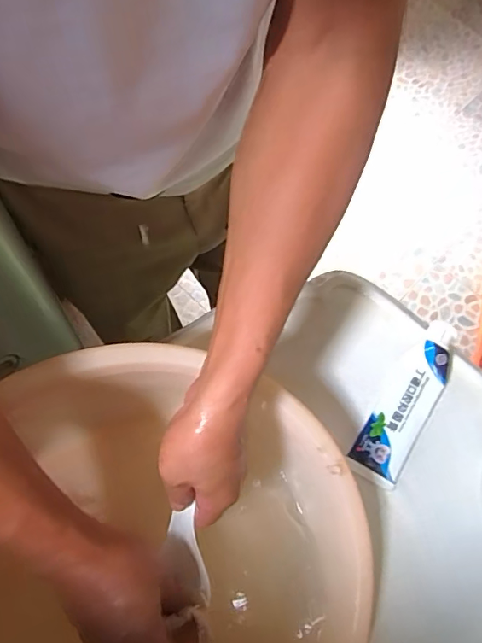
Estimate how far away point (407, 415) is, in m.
0.471
